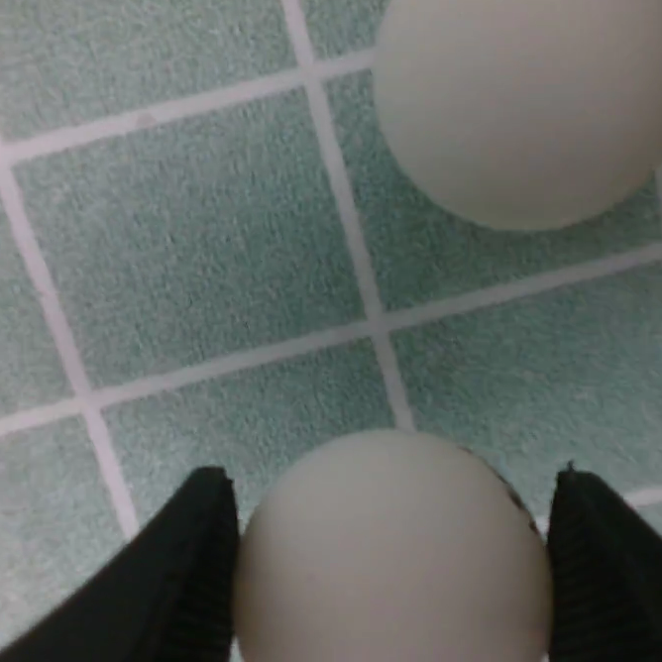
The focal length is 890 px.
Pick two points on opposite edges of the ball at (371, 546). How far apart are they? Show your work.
Physical size ≈ 3.6 cm
Edge pixels: (241, 546), (543, 546)
Size in the image = 543 - 241 = 302 px
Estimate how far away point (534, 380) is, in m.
0.139
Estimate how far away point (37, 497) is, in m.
0.139
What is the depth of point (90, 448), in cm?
13.8
